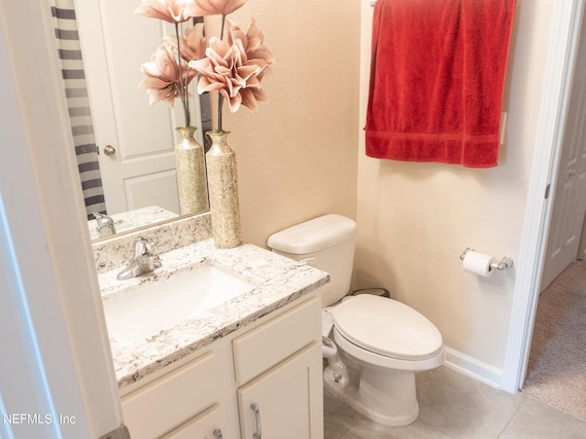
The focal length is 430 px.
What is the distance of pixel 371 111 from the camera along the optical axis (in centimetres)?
200

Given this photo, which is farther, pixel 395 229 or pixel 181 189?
pixel 395 229

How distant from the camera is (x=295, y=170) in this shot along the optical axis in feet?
6.07

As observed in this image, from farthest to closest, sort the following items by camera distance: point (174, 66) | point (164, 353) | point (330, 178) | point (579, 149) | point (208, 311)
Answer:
1. point (579, 149)
2. point (330, 178)
3. point (174, 66)
4. point (208, 311)
5. point (164, 353)

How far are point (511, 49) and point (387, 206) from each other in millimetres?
868

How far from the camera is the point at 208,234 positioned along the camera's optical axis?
5.24 ft

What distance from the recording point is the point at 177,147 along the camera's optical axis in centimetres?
148

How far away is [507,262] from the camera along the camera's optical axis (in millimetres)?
1821

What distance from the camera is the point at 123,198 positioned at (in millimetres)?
1384

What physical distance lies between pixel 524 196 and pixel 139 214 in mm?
1487

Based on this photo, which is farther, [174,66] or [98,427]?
[174,66]

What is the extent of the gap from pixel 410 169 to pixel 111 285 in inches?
56.0

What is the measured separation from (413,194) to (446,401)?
3.15ft

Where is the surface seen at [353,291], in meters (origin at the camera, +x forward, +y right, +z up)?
(2.36, 0.34, -0.40)

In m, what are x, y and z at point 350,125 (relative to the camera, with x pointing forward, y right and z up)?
(2.08, 0.28, 0.46)

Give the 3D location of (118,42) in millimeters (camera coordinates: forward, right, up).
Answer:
(1283, -525, 534)

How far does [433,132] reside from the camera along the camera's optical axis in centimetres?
184

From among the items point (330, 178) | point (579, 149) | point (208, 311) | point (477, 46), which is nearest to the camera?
point (208, 311)

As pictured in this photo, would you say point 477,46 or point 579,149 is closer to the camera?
point 477,46

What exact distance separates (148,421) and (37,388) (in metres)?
0.64

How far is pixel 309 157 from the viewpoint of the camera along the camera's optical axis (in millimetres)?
1900

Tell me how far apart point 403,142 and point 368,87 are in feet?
1.08

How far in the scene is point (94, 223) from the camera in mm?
1329
